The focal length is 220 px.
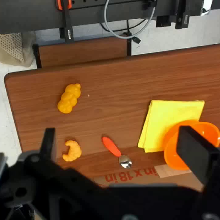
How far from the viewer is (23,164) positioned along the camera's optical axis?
10.6cm

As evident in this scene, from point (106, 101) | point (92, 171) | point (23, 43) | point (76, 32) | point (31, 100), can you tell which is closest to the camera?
point (31, 100)

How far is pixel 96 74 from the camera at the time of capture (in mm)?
553

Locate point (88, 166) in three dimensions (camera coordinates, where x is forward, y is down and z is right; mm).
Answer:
(674, 172, -66)

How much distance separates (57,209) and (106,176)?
632 millimetres

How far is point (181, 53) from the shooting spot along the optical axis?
1.939 ft

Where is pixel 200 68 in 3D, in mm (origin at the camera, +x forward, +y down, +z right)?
(622, -109, 232)

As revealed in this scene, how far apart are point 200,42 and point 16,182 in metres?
1.536

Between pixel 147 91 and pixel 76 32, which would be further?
pixel 76 32

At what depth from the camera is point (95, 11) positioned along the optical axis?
0.519 m

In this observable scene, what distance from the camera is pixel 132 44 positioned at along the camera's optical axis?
134.3 centimetres

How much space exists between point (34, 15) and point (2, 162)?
467mm

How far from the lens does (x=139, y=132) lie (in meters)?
0.666

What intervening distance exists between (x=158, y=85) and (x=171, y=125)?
5.35 inches

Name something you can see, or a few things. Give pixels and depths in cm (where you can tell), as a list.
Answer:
- table (113, 92): 58.7 cm
- bowl (172, 153)
- orange cloth (168, 114): 65.5 cm

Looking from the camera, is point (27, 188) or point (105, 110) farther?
point (105, 110)

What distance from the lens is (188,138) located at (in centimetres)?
15.5

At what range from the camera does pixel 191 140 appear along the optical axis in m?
0.150
